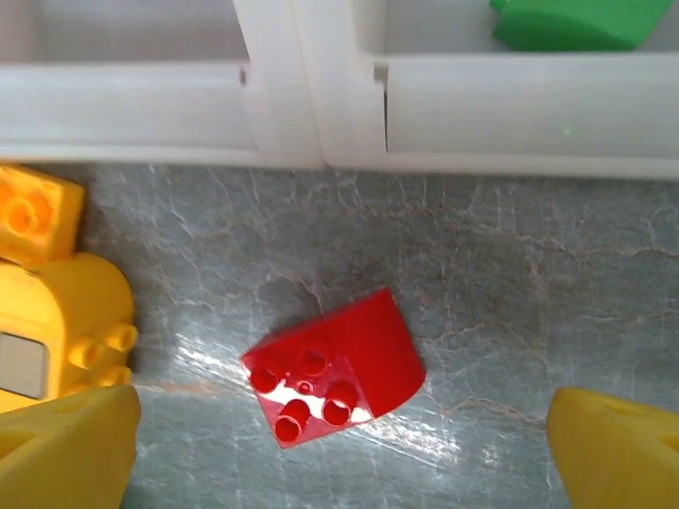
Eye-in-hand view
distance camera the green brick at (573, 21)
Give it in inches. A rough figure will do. approx. 4 inches
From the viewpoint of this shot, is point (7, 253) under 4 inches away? no
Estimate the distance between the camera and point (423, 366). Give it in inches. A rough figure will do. approx. 5 inches
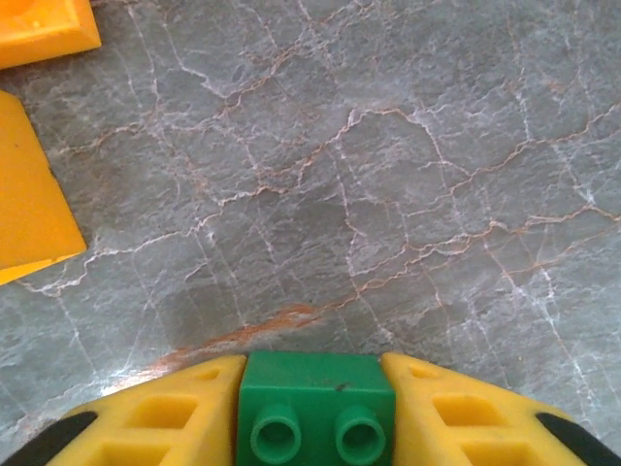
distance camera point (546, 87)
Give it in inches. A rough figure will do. approx. 4 inches
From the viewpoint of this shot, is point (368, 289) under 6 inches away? yes
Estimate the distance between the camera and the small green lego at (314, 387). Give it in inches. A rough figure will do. approx. 3 inches
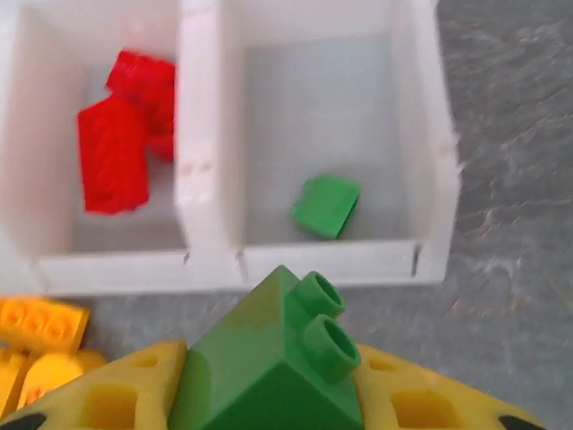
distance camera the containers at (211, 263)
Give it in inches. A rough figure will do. approx. 9 inches
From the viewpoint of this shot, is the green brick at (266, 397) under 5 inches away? yes
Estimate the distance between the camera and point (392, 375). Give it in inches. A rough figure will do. approx. 3 inches
